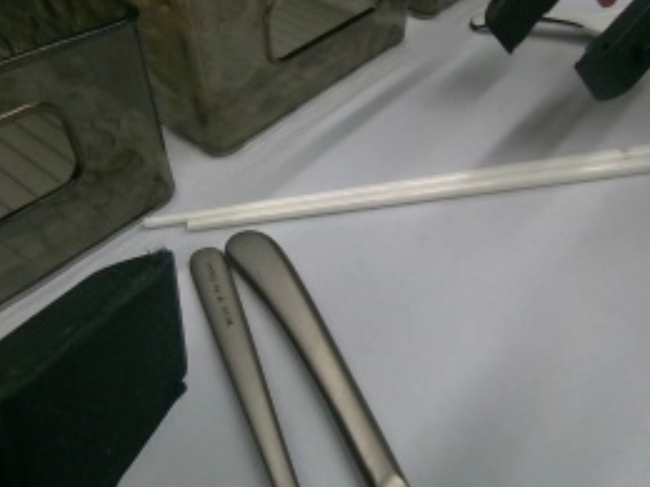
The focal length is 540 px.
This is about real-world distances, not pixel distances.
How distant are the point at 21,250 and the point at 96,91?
5.8cm

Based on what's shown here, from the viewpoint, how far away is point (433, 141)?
256 millimetres

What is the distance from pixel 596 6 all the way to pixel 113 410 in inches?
15.54

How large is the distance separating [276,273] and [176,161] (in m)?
0.08

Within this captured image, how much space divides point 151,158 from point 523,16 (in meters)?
0.17

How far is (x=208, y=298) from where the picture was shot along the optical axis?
194mm

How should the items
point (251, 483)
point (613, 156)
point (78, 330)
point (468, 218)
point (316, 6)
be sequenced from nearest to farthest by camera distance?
point (78, 330) < point (251, 483) < point (468, 218) < point (613, 156) < point (316, 6)

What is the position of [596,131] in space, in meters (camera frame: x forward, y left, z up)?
(0.262, -0.139, 0.058)

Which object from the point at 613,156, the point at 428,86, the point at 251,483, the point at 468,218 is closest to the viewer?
the point at 251,483

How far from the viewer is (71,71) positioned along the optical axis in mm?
171

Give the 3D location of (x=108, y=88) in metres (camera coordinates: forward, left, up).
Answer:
(0.183, 0.068, 0.050)

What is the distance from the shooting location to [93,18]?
198 mm

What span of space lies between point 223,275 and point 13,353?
0.432 ft

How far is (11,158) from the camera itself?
24.3cm

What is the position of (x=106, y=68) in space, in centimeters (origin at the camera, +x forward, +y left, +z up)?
(17.8, 6.7, 5.5)

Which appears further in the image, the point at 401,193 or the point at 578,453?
the point at 401,193

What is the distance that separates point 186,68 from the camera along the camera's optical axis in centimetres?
21.8

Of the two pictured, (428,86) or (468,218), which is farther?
(428,86)

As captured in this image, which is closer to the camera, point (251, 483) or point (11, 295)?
point (251, 483)

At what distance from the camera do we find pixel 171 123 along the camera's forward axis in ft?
0.83

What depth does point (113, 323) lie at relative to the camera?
76mm

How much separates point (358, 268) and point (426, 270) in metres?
0.03

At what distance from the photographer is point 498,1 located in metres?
0.23
